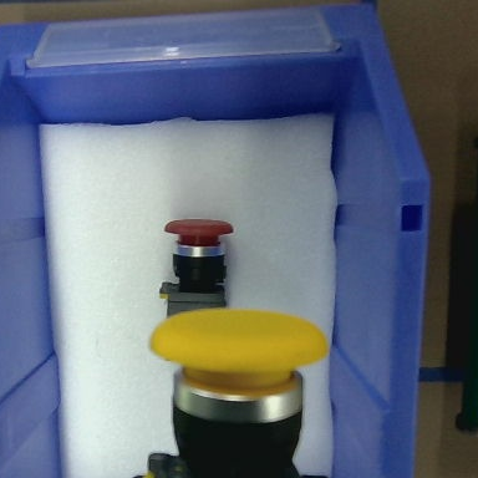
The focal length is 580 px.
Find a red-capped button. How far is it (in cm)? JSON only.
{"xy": [197, 230], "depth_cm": 30.5}
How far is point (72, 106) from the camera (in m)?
0.321
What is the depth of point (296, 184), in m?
0.332
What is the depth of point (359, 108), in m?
0.281
